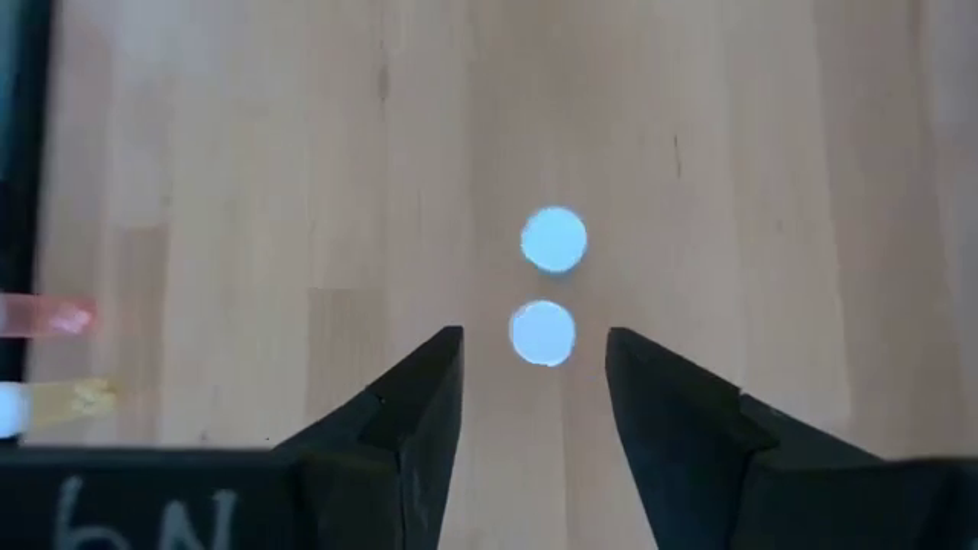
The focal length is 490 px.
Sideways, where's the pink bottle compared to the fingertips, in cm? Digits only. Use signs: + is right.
-28.4

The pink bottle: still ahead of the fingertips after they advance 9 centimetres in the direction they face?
yes

